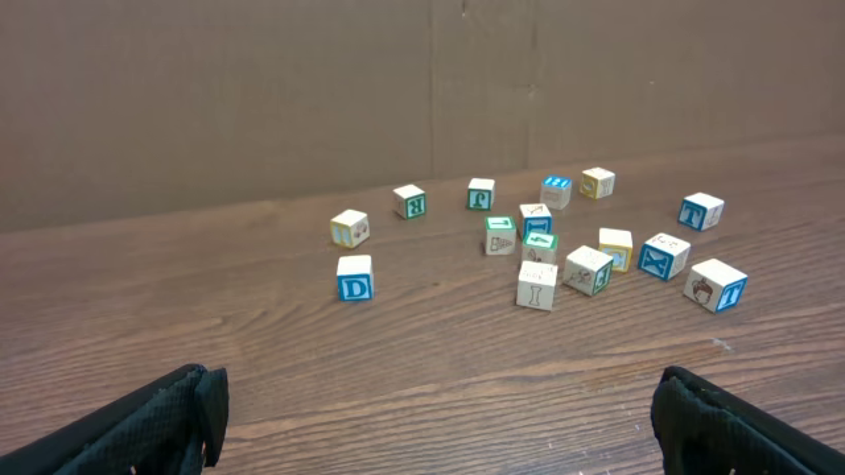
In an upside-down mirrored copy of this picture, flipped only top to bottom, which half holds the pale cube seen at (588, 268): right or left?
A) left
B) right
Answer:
B) right
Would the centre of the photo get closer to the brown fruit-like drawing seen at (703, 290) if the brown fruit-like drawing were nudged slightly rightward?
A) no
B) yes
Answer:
A) no
